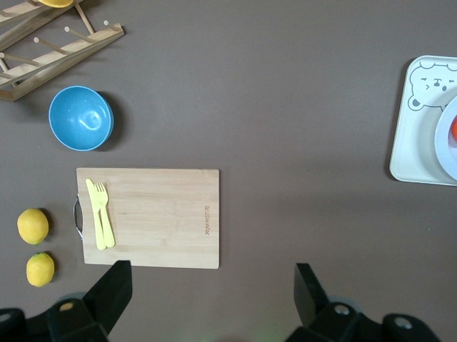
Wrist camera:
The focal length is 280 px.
Looking at the picture, what's the actual width of the wooden cutting board @ (164, 209)?
=> approx. 325 mm
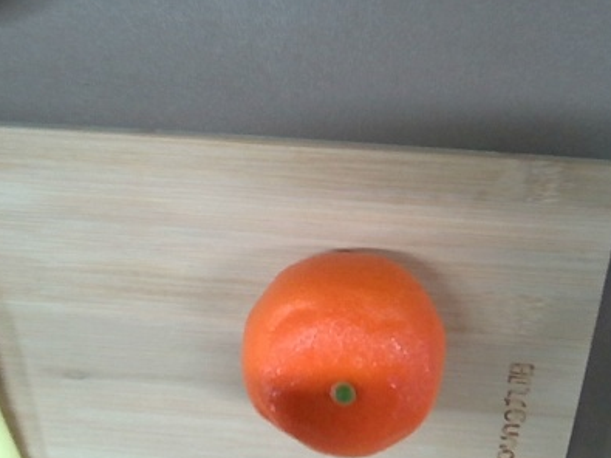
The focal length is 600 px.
Looking at the picture, what's the actual width of the orange @ (345, 344)?
=> approx. 71 mm
